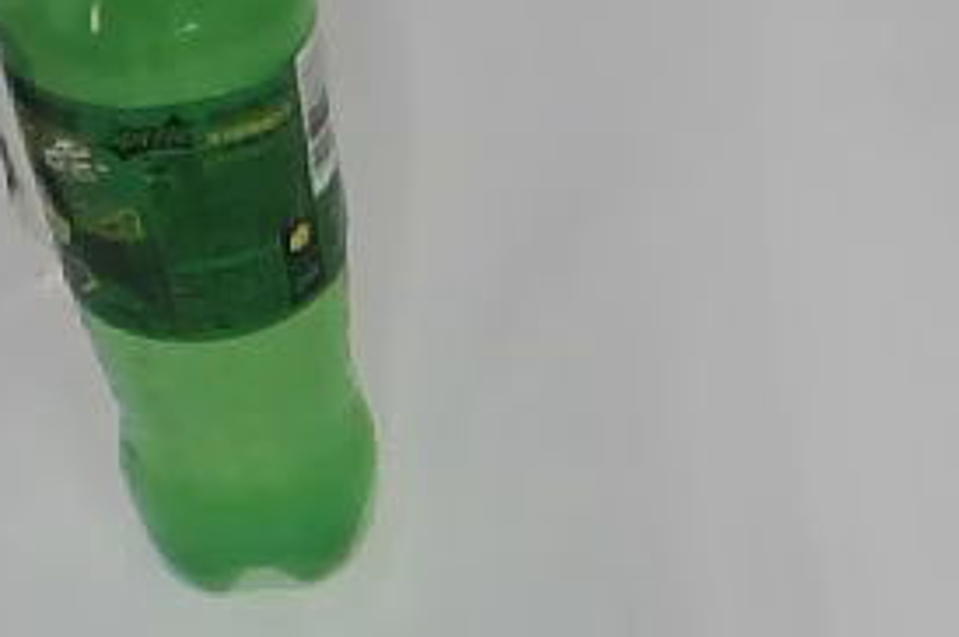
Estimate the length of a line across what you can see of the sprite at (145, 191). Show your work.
Actual span: about 5.6 cm
Edge pixels: (31, 207), (336, 166)
Span in pixels = sqrt((336 - 31)^2 + (207 - 166)^2) = 308 px
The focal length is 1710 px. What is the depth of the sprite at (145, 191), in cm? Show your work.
Distance from the camera = focal length * actual span / span in pixels = 1710 * 5.6 / 308 = 31.1 cm
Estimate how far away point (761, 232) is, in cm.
49.9
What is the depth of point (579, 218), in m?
0.51
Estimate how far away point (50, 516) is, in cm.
43.5
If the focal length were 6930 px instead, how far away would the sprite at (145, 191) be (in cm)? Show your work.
Distance from the camera = focal length * actual span / span in pixels = 6930 * 5.6 / 308 = 126.0 cm
